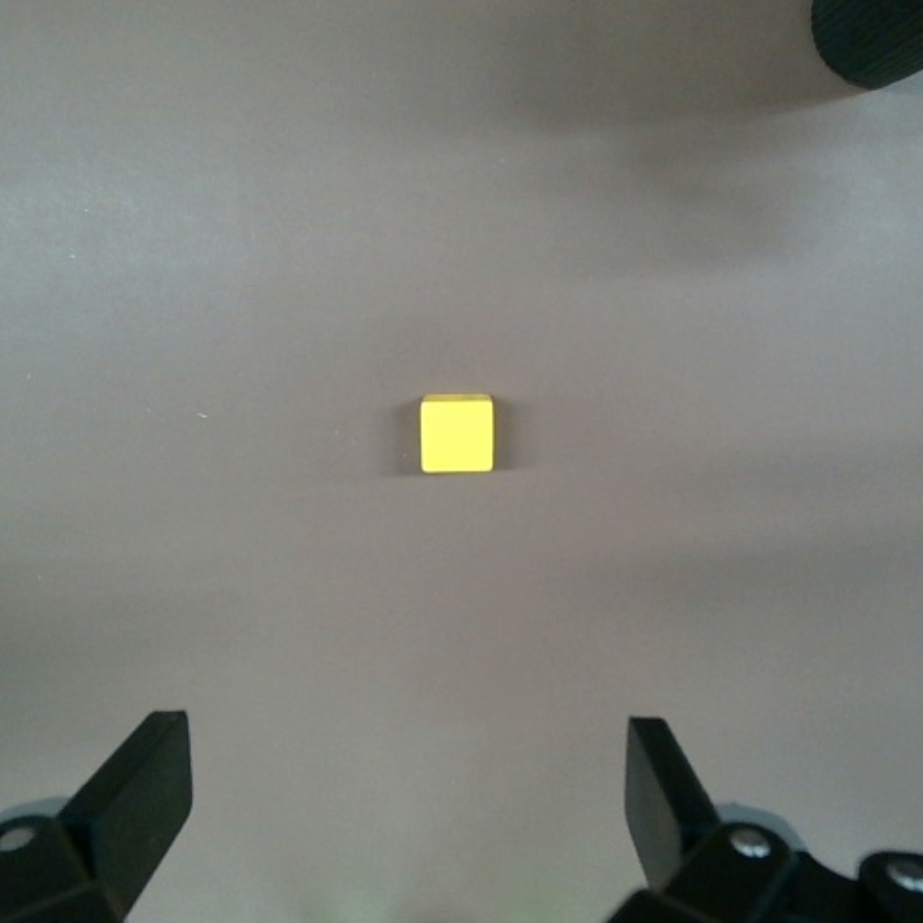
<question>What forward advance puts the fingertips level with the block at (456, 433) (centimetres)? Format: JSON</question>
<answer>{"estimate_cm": 35.9}</answer>
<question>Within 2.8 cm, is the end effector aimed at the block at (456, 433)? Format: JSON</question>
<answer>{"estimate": false}</answer>
